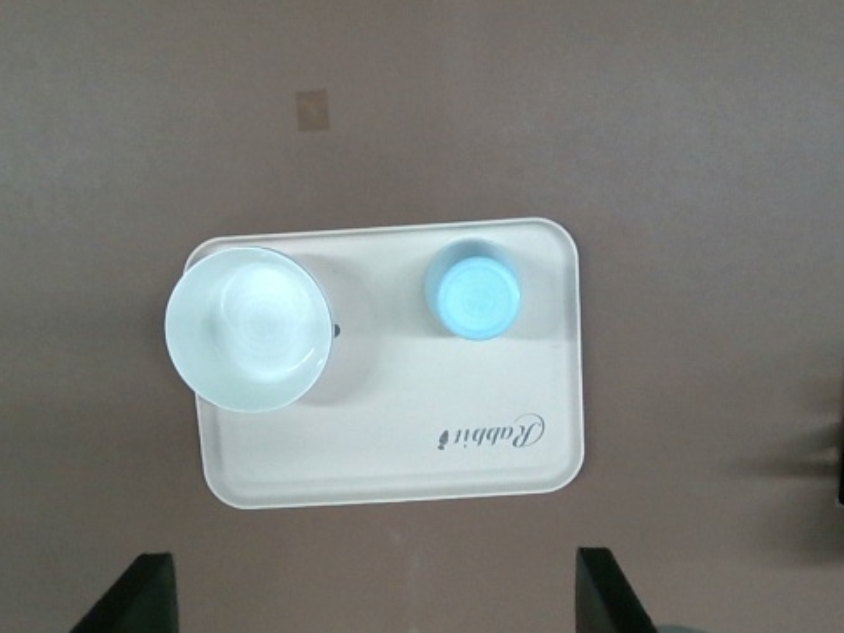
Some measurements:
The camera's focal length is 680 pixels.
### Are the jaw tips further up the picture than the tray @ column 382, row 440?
No.

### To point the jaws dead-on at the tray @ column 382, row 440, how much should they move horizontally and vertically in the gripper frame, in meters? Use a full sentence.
To center the tray @ column 382, row 440 on the tool axis, the gripper moves 0.022 m to the left and 0.079 m down.

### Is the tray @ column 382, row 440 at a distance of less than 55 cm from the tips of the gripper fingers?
Yes

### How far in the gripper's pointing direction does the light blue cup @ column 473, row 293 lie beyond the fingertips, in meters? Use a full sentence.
Looking down the gripper's axis, the fingertips are behind the light blue cup @ column 473, row 293 by 0.264 m.

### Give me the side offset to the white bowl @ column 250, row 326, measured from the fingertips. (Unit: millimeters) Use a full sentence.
Seen from the wrist camera, the white bowl @ column 250, row 326 is offset from the fingertips by 121 mm to the left.

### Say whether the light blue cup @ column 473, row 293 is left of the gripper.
No

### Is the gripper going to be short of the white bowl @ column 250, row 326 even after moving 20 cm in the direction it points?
Yes

